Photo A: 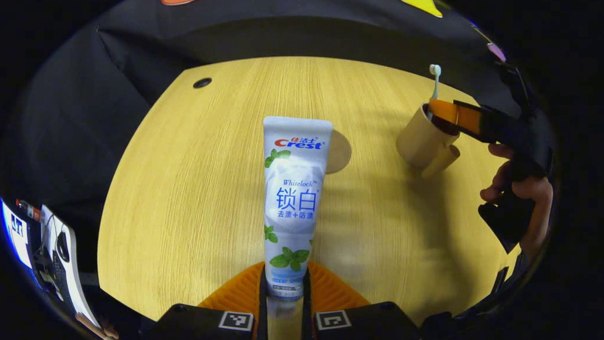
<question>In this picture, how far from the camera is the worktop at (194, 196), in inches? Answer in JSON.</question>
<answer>{"estimate_in": 9.5}</answer>
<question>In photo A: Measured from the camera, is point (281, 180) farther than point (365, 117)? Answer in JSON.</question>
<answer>{"estimate": false}</answer>
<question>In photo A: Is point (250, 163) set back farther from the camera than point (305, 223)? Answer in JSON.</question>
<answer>{"estimate": true}</answer>
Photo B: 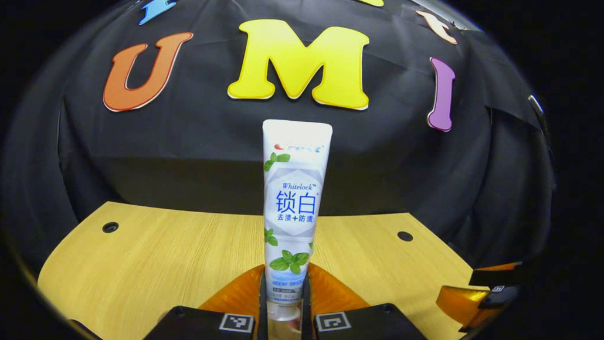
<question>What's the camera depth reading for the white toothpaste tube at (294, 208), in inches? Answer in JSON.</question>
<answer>{"estimate_in": 3.8}</answer>
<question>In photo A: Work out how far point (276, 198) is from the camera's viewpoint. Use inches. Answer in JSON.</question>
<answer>{"estimate_in": 3.7}</answer>
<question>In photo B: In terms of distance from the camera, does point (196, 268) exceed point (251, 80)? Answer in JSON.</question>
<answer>{"estimate": false}</answer>
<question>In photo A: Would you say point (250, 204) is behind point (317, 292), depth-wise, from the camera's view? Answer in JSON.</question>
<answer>{"estimate": true}</answer>
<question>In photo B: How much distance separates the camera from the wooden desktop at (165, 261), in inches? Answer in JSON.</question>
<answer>{"estimate_in": 10.1}</answer>
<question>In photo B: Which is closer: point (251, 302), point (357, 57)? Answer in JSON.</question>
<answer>{"estimate": "point (251, 302)"}</answer>
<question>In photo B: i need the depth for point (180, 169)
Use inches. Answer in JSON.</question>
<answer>{"estimate_in": 16.0}</answer>
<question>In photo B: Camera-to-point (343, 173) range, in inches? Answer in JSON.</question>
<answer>{"estimate_in": 18.9}</answer>
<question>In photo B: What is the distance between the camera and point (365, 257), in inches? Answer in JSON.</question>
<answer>{"estimate_in": 14.5}</answer>
